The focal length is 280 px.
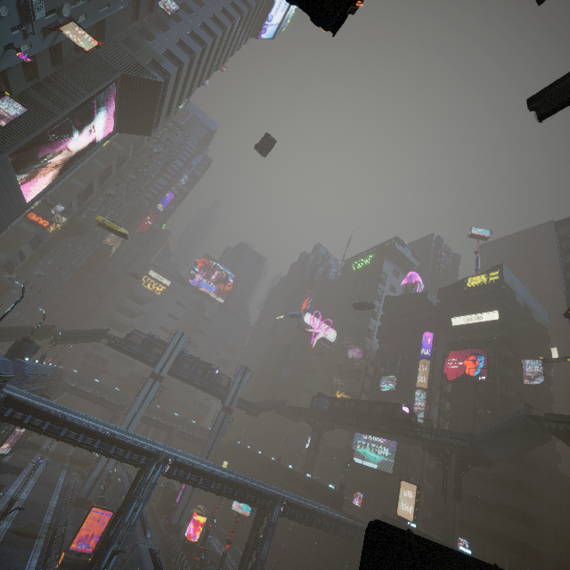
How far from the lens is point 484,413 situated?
41.5 m

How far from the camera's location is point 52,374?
3903cm

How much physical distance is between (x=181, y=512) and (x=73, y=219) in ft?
213

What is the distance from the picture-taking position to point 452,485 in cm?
3266

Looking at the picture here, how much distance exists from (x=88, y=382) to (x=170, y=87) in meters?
74.5

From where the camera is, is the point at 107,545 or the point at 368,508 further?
the point at 368,508

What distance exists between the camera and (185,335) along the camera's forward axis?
171 ft

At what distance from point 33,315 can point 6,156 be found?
180 ft

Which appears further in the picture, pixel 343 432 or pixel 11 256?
pixel 343 432

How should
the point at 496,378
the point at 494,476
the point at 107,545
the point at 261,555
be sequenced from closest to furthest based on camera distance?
the point at 107,545 → the point at 261,555 → the point at 494,476 → the point at 496,378

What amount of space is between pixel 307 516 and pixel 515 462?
27315mm

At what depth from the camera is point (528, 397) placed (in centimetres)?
4303

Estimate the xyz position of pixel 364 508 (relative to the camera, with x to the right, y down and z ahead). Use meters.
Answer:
(13.07, 36.57, 46.72)

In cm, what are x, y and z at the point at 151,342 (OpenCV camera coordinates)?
(-2326, 1003, 4978)

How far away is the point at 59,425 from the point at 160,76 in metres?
37.4

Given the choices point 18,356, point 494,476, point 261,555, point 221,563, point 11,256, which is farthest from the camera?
point 11,256

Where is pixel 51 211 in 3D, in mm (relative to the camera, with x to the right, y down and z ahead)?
(-41246, -12963, 50281)

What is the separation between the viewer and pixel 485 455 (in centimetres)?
3166

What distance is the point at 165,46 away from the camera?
113ft

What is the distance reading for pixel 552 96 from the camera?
8.95 metres

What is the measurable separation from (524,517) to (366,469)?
2255cm

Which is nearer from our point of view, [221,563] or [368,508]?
[221,563]

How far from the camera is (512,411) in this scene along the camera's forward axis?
40.4m
